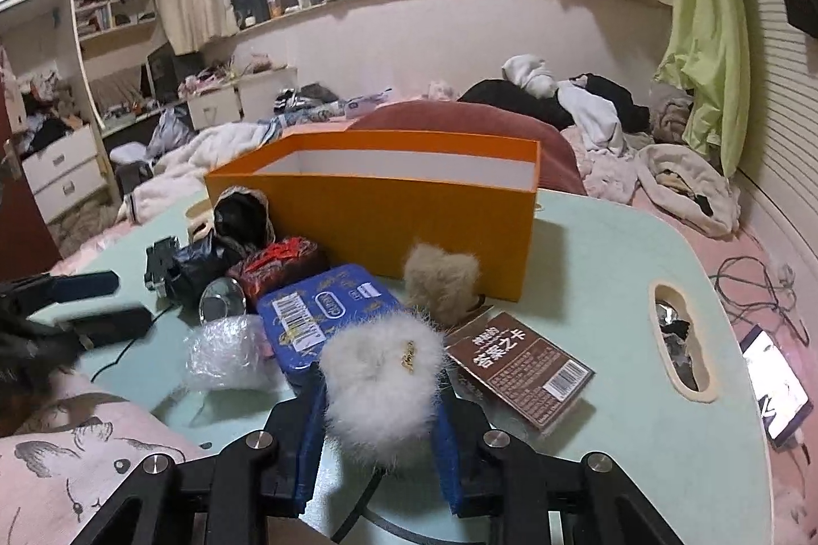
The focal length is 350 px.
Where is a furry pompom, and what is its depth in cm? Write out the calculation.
Position in the image: (380, 367)
Edges: (325, 380), (435, 395)
Size in the image = √((435 - 325)² + (395 - 380)²) = 111 px
True size ≈ 3.4 cm
Depth = focal length · true size / size in the image = 350 · 3.4 / 111 = 10.7 cm
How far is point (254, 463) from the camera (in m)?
0.064
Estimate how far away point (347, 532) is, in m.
0.107
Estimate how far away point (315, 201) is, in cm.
22.5
